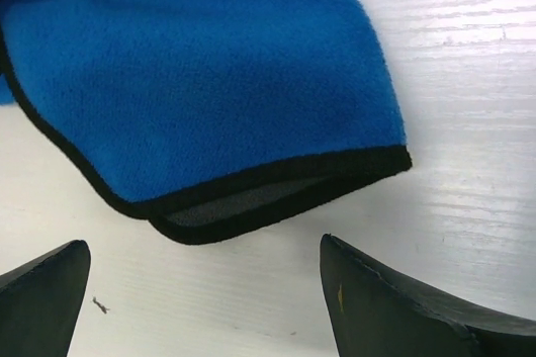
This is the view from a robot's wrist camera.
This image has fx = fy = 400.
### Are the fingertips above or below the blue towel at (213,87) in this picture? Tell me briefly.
The fingertips appear below the blue towel at (213,87) in the picture.

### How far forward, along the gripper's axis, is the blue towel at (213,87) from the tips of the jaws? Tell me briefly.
Estimated 0.054 m.

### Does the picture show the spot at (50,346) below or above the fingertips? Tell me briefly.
The spot at (50,346) appears below the fingertips in the picture.

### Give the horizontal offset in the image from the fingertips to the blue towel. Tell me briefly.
Something like 0.004 m to the right.

